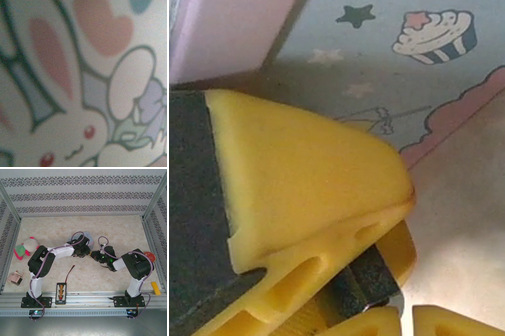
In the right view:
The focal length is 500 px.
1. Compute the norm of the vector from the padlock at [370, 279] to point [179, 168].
4.2 cm
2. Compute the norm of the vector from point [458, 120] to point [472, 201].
2.2 cm
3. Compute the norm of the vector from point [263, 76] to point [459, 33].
4.0 cm
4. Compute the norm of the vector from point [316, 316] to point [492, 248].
4.7 cm
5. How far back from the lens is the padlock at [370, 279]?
10.2 cm
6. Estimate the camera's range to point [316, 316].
10.2 cm
